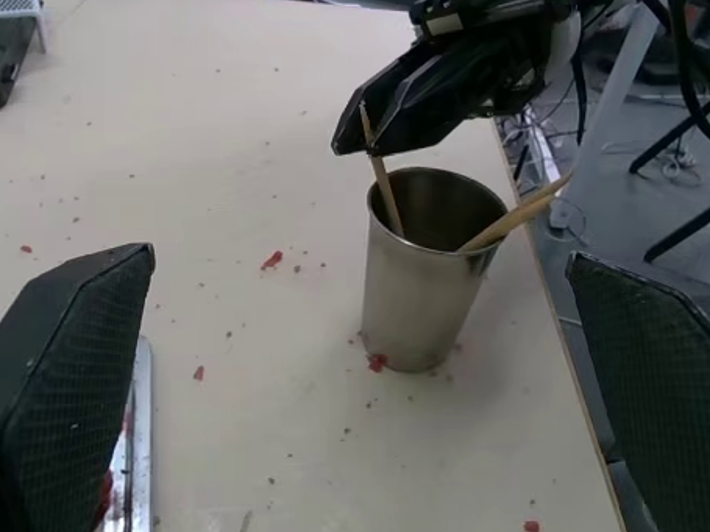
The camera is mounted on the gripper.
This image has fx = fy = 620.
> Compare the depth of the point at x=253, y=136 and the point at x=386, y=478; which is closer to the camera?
point at x=386, y=478
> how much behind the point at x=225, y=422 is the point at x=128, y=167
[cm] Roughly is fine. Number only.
14
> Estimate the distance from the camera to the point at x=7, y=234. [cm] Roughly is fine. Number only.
35
